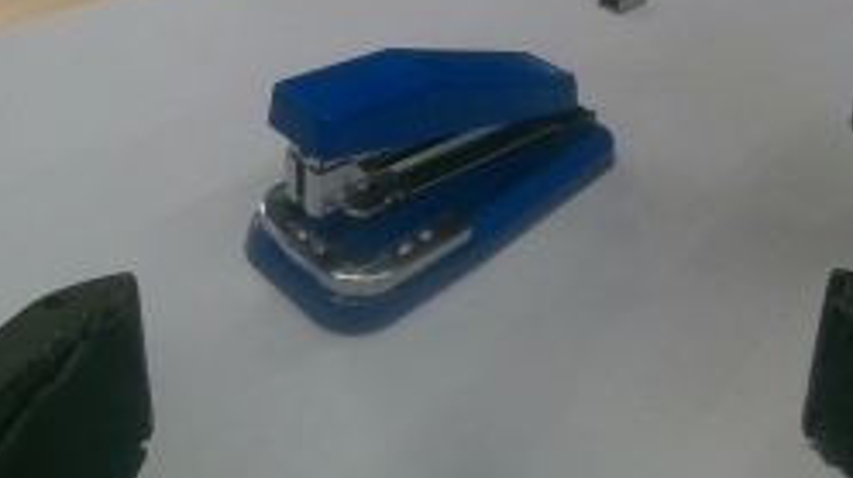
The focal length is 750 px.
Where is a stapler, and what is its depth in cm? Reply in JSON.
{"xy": [445, 146], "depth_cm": 22.7}
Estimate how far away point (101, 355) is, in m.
0.08
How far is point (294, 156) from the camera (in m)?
0.20
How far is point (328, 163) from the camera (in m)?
0.19
